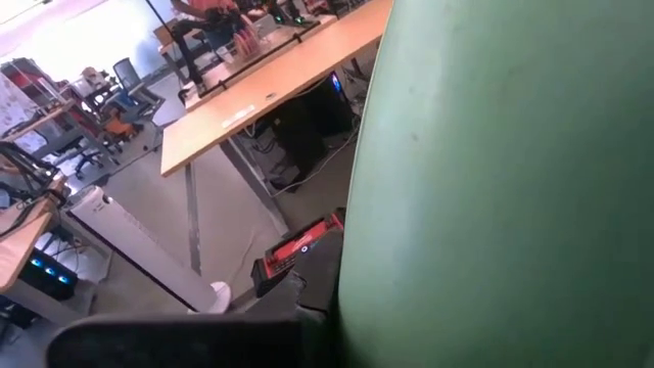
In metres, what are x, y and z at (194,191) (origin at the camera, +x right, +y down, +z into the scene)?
(-1.278, 0.043, 3.121)

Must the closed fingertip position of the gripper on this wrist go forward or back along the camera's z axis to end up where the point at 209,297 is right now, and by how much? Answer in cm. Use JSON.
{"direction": "forward", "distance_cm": 175.7}

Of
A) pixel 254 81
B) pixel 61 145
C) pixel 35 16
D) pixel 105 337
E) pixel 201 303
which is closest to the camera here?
pixel 105 337

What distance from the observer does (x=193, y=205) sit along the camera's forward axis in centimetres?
292.7

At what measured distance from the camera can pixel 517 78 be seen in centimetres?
5.1

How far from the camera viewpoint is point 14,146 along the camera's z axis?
2.814 m

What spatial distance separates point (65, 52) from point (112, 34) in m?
0.588

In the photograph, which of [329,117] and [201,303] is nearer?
[201,303]

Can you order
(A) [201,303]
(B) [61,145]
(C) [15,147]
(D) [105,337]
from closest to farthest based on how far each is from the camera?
(D) [105,337] → (A) [201,303] → (C) [15,147] → (B) [61,145]

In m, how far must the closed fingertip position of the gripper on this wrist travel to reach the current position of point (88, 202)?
1.636

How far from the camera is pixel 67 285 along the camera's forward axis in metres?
2.616

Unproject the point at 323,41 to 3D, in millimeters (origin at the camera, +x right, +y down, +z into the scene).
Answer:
(-41, -914, 2069)

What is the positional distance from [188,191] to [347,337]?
3393 millimetres

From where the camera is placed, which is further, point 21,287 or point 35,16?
point 35,16

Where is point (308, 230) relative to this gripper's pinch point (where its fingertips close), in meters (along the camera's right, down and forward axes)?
(-0.105, 0.170, 1.340)

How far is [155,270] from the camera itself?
162.1 centimetres

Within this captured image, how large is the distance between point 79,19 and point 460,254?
503.0 centimetres

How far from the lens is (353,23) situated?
207.8cm

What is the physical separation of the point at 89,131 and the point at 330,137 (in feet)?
12.237

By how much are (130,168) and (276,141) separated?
10.410ft

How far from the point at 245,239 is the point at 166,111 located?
292.6 cm

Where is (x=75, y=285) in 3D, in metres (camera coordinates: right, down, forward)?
(-2.089, 0.808, 2.682)

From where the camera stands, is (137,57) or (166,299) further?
(137,57)

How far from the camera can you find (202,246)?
7.906 ft

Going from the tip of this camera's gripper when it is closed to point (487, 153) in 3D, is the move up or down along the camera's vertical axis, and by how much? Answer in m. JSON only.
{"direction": "up", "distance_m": 0.024}

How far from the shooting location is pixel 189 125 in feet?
6.489

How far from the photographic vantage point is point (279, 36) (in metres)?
2.457
